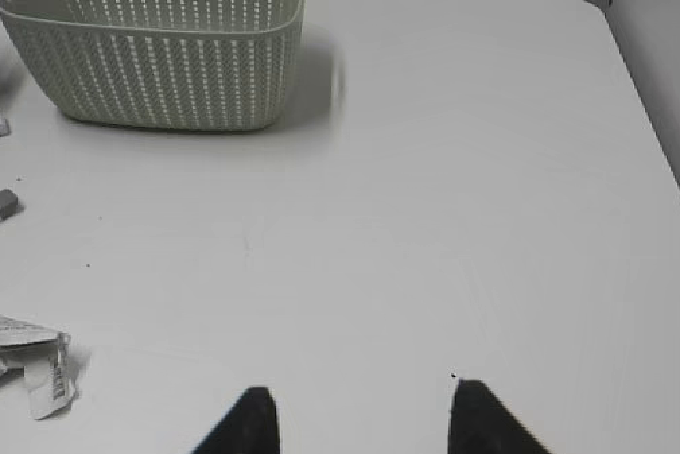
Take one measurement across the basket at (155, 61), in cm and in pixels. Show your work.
Real size ~ 18.6 cm
Edge pixels: (26, 66), (295, 66)
Size in the image = 295 - 26 = 269 px
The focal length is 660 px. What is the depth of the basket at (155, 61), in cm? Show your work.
Depth = focal length * real size / size in the image = 660 * 18.6 / 269 = 45.6 cm
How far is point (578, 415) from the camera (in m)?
0.384
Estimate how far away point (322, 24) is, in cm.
61.6
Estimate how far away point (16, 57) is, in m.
0.554
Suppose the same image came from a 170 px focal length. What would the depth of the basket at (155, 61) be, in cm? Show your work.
Depth = focal length * real size / size in the image = 170 * 18.6 / 269 = 11.8 cm
